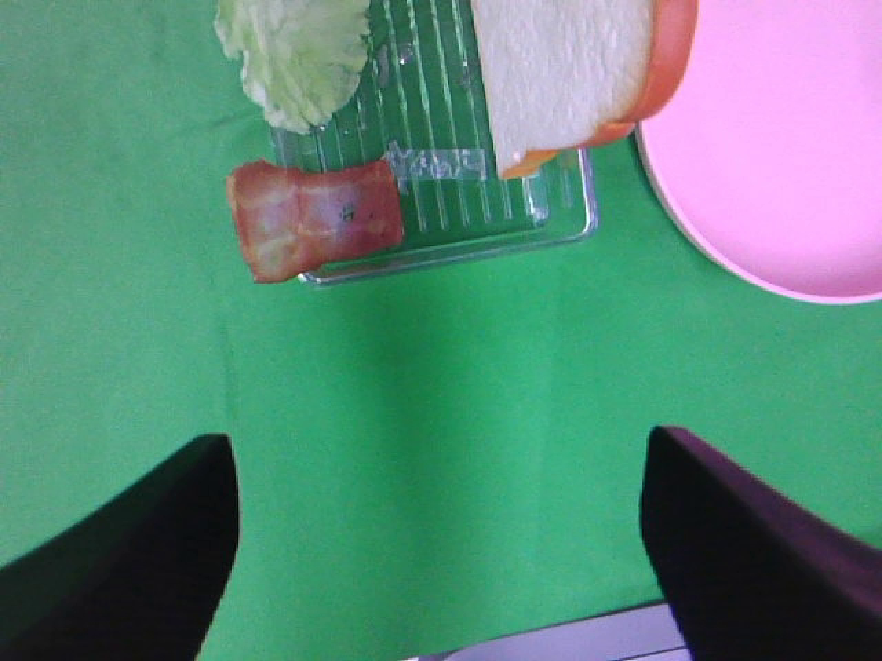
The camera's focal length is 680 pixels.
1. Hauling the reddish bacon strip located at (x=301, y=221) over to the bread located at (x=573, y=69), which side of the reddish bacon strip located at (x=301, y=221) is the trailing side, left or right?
left
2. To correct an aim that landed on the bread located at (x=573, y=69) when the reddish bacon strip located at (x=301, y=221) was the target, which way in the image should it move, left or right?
left
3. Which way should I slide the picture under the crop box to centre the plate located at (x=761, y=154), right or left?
left
